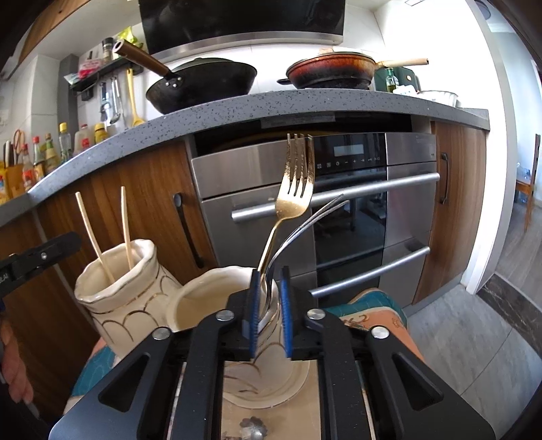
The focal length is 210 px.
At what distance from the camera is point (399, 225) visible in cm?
46.7

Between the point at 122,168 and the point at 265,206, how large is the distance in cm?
27.8

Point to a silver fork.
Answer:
[305, 227]

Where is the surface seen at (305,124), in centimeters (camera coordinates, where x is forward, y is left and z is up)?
(44.8, -7.9, 23.4)

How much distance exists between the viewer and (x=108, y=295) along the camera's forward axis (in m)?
0.095

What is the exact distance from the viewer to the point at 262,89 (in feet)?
2.578

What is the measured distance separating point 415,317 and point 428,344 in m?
0.145

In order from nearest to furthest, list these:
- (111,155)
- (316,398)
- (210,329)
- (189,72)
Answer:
(210,329)
(316,398)
(111,155)
(189,72)

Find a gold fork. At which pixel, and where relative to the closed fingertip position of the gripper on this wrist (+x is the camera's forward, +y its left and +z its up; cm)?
(295, 190), offset (1.7, -1.6, 6.0)

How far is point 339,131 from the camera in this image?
1.315ft

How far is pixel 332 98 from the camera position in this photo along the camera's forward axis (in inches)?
12.01

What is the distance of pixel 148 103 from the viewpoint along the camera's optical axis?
70.5 cm

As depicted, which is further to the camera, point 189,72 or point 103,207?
point 189,72

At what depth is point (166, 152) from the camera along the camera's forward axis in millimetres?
316

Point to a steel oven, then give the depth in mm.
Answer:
(356,210), 425 mm

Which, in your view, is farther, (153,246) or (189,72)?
(189,72)

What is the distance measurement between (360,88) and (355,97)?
354mm

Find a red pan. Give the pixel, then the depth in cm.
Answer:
[332, 71], 48.1 cm

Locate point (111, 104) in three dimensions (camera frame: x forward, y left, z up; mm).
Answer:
(617, 721, 538)

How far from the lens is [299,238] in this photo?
422mm

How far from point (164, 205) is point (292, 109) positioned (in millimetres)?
280
